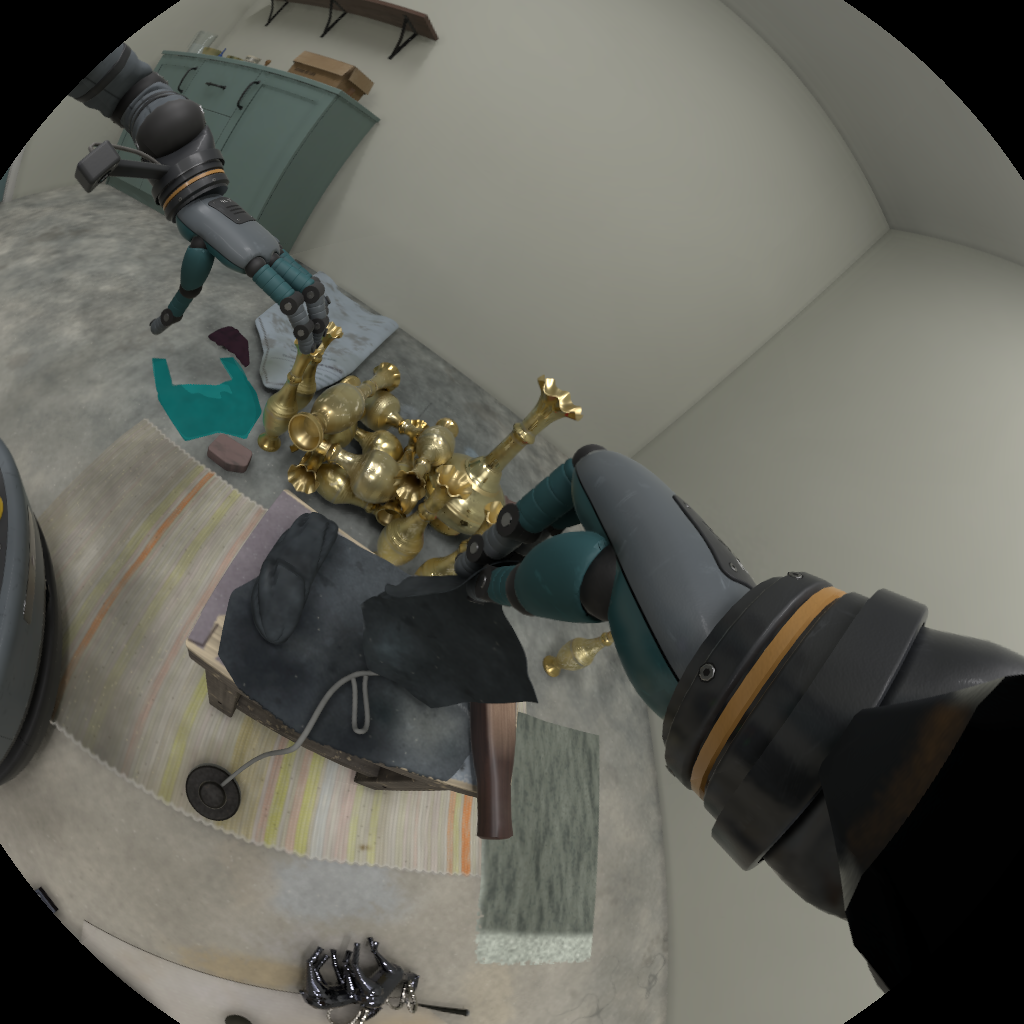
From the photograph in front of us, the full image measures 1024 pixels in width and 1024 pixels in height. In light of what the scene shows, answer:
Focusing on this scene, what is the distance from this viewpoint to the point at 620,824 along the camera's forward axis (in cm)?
68.4

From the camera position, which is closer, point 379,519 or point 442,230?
point 379,519

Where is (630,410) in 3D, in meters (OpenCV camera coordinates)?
(0.618, -0.530, 1.802)

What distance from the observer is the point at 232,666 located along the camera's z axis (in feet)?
0.683

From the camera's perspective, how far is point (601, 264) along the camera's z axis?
1.343 metres

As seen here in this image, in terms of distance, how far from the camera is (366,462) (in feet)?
2.212

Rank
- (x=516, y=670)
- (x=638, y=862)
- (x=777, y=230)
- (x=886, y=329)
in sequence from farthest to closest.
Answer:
(x=777, y=230), (x=886, y=329), (x=638, y=862), (x=516, y=670)

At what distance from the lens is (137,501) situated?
1.319 ft

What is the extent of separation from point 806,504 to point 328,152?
2.275m

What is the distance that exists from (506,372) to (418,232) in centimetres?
81.0

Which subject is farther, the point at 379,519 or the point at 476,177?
the point at 476,177

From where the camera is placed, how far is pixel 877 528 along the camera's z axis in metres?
0.708

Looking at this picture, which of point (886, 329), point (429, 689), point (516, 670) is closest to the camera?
point (516, 670)

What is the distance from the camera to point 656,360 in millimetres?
1617

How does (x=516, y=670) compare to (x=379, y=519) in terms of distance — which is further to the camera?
(x=379, y=519)

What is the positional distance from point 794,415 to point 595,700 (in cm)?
133.1

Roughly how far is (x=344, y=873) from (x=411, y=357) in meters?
1.659

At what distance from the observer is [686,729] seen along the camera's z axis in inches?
2.23

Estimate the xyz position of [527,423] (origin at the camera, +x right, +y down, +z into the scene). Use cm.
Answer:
(3.4, -19.4, 79.0)

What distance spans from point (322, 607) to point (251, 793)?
0.359 m

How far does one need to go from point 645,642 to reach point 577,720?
3.079ft

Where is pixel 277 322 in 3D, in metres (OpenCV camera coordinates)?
(-0.746, -0.603, 0.895)

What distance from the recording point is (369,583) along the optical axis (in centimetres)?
35.2
